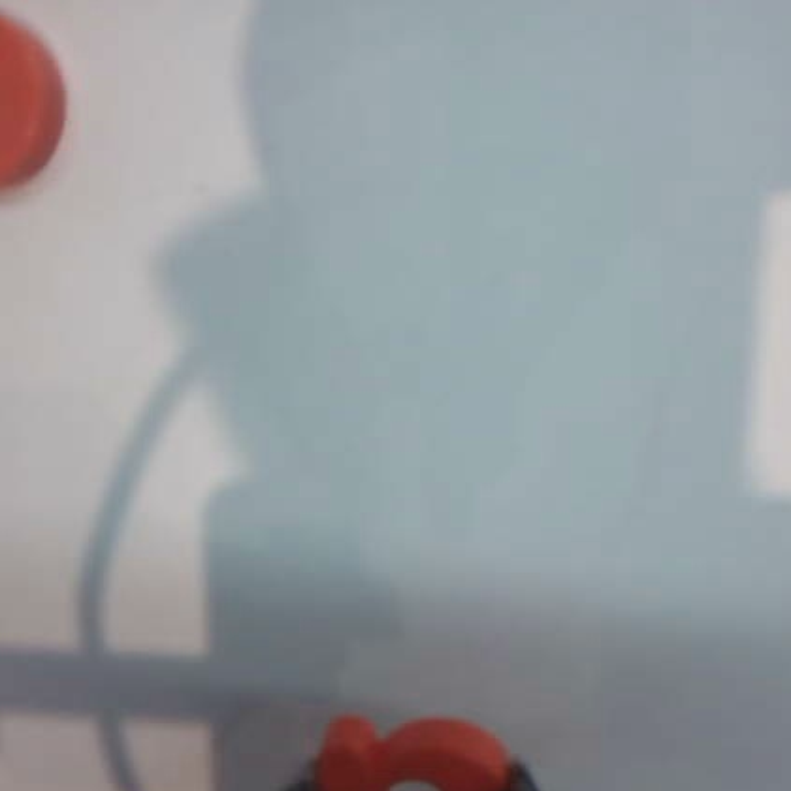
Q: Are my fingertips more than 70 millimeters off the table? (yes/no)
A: no
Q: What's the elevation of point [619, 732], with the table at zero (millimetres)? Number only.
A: 0
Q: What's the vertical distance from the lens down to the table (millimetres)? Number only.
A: 121
